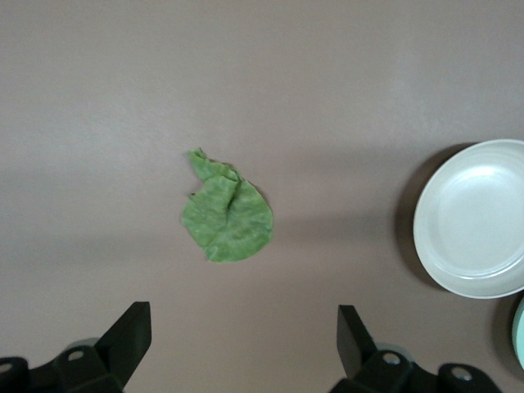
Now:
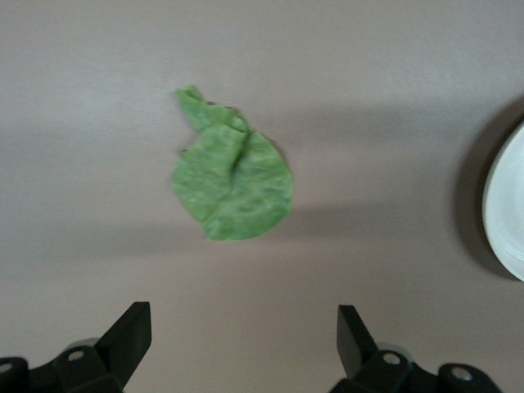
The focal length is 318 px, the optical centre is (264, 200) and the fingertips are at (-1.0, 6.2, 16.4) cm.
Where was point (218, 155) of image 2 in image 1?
[217, 197]
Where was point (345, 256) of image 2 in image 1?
[316, 273]
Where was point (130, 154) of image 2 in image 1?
[151, 197]
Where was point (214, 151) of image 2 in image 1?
[215, 194]
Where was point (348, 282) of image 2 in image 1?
[319, 295]
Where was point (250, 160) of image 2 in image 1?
[240, 200]
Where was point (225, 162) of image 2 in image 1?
[222, 202]
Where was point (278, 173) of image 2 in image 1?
[261, 210]
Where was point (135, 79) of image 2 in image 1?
[156, 143]
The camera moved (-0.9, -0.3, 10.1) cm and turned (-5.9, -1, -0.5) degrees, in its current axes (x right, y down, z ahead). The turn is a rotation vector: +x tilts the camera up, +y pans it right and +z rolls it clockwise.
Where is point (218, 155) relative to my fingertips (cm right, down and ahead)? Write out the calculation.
In image 1: (217, 197)
Lens distortion: small
Corrected for the turn = (217, 197) rotated by (5.9, 1, 0.5) degrees = (223, 164)
Disparity in y = 164 − 155 = 9 px, too small to triangulate
Depth by eye ≈ 27.4 cm
Right of the camera = (x − centre x) × depth ÷ focal length = (218 − 264) × 27.4 ÷ 318 = -4.0 cm
Down from the camera = (y − centre y) × depth ÷ focal length = (155 − 200) × 27.4 ÷ 318 = -3.9 cm
From the fingertips = (right, down, depth) − fingertips = (-4.0, -3.9, 27.4) − (-1.0, 6.2, 16.4) = (-3.0, -10.1, 11.0) cm
Between the fingers? no
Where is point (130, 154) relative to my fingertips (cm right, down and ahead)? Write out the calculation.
In image 1: (151, 197)
Lens distortion: small
Corrected for the turn = (151, 197) rotated by (5.9, 1, 0.5) degrees = (157, 163)
Disparity in x = 157 − 130 = 27 px
Pixels from centre = 157 − 264 = -107 px
Depth = (focal length × move right − pixels from centre × move ahead) ÷ disparity = (318 × (-0.9) − (-107) × 10.1) ÷ 27 = (-286.2 − (-1080.7)) ÷ 27 = 794.5 ÷ 27 = 29.4 cm
Right of the camera = (x − centre x) × depth ÷ focal length = (130 − 264) × 29.4 ÷ 318 = -12.4 cm
Down from the camera = (y − centre y) × depth ÷ focal length = (154 − 200) × 29.4 ÷ 318 = -4.3 cm
From the fingertips = (right, down, depth) − fingertips = (-12.4, -4.3, 29.4) − (-1.0, 6.2, 16.4) = (-11.4, -10.5, 13.0) cm
Between the fingers? no
